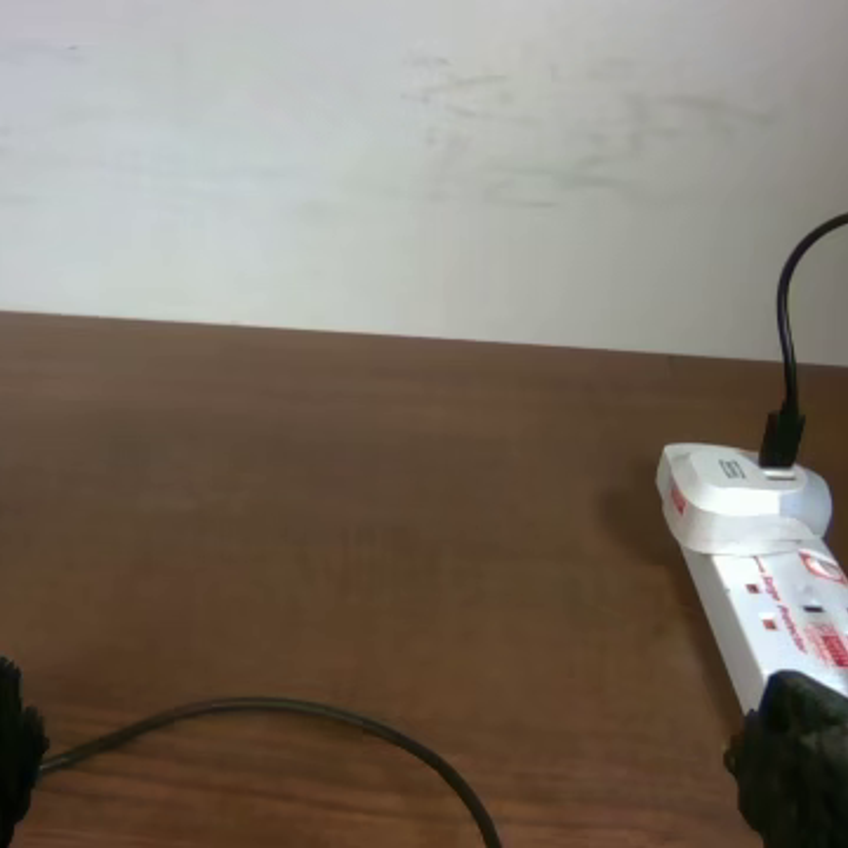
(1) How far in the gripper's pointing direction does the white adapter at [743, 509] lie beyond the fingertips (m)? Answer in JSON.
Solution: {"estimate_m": 0.227}
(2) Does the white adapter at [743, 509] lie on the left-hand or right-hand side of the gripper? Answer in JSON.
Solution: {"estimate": "right"}
